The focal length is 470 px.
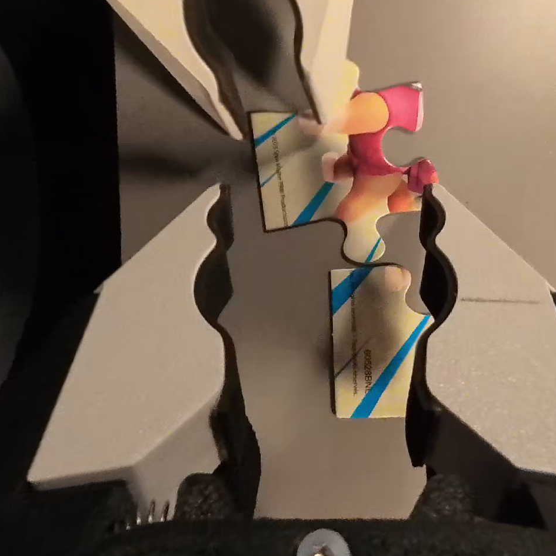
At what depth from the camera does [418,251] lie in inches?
5.91

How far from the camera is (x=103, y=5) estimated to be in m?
0.299

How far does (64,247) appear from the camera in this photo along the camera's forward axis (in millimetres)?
285

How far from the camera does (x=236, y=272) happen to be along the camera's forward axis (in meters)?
0.159

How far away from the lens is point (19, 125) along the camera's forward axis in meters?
0.245

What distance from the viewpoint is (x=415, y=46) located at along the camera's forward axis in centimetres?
14.9

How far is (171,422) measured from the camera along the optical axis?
7.3 cm

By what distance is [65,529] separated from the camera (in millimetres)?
63
